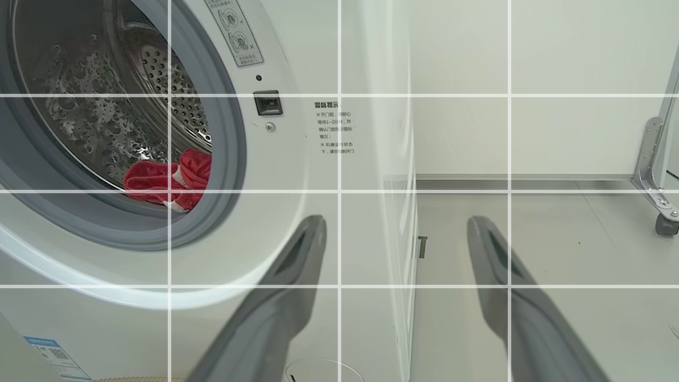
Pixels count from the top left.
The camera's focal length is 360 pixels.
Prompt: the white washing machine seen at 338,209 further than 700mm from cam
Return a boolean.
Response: false

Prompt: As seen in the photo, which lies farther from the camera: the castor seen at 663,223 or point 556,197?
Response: point 556,197

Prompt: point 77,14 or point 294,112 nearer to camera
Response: point 294,112

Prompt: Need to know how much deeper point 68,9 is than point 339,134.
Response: 270mm

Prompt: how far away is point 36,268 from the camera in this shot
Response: 452mm

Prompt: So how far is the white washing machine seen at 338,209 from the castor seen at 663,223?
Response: 785mm

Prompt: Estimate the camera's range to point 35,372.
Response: 658mm

